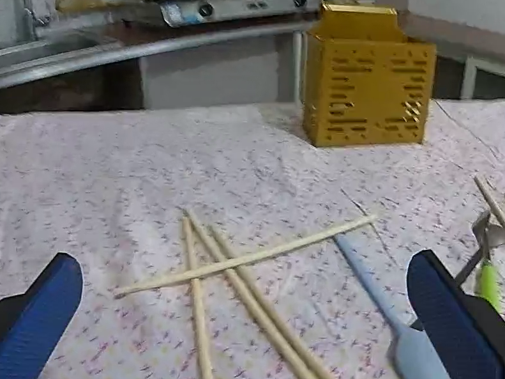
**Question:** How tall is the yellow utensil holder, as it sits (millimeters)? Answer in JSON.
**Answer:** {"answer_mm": 143}

